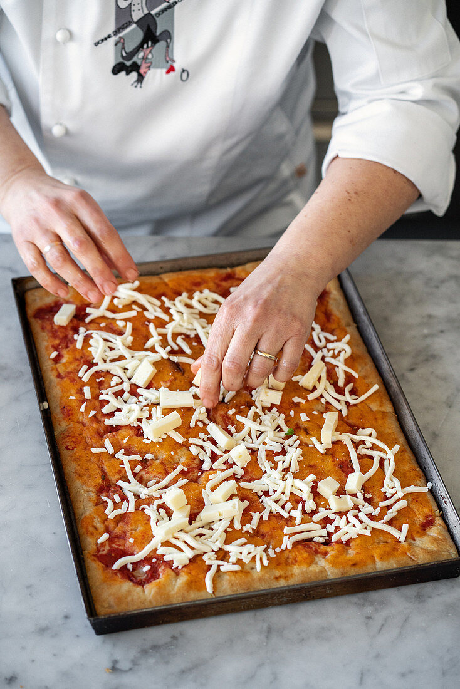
Query: How long is the cube of white cheese at (219, 511) physically?
Result: 4.0 cm or so.
Query: camera to the cube of white cheese at (219, 511) distance pls
Result: That's 88.5 cm.
